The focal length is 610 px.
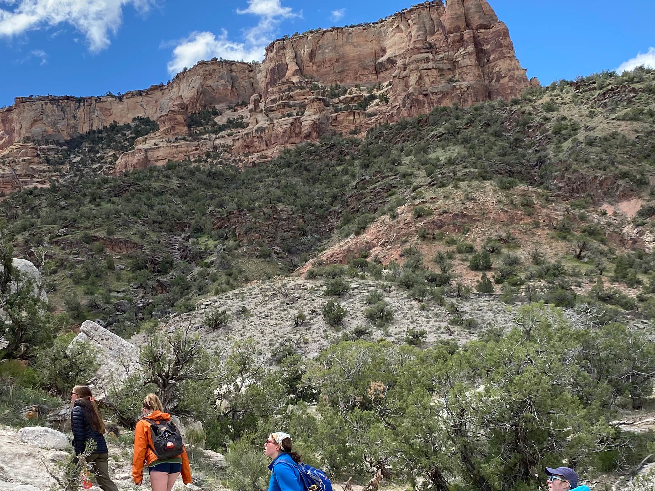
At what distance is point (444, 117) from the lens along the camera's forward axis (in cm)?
5593

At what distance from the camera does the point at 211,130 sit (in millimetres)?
75409

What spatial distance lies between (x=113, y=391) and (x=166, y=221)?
35.7 meters

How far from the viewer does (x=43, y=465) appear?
8.23m

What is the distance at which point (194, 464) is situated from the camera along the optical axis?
11246 mm

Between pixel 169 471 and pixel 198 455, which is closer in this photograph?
pixel 169 471

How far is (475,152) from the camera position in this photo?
1801 inches

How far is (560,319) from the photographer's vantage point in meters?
14.2

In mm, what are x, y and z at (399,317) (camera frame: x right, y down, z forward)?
(2990, 3090, 25440)

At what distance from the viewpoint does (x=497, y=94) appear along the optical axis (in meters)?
62.2

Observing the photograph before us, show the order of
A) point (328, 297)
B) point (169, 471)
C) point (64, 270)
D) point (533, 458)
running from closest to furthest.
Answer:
point (169, 471), point (533, 458), point (328, 297), point (64, 270)

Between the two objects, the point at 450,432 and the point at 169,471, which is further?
the point at 450,432

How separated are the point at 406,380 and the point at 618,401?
24.0 ft

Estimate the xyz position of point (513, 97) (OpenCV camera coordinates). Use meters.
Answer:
(16.78, -13.10, 57.51)

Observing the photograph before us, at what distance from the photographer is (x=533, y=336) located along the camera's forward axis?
1315 centimetres

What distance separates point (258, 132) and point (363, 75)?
18644 mm

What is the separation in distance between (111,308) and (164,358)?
2243 centimetres

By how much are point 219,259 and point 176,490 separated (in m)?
33.0

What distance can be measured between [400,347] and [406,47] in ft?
209

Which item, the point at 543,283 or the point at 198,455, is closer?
the point at 198,455

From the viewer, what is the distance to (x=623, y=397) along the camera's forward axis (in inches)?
591

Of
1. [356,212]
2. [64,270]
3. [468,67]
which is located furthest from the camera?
[468,67]

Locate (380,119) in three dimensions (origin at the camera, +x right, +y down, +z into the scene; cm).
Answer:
(516, -1225, 6234)
